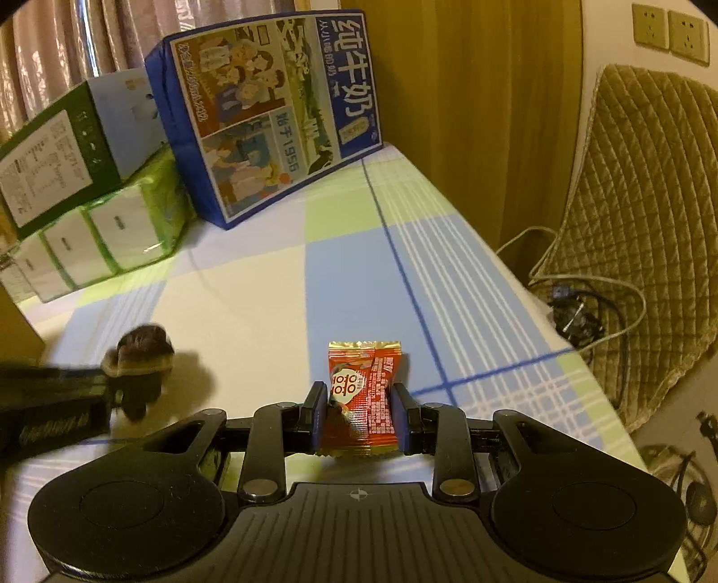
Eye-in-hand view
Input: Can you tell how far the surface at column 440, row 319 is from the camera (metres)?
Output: 0.224 m.
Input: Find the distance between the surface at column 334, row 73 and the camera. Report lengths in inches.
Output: 14.1 in.
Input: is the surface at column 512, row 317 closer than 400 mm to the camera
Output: Yep.
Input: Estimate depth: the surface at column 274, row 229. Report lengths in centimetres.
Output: 34.0 cm.
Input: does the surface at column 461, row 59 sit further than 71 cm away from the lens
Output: Nope.
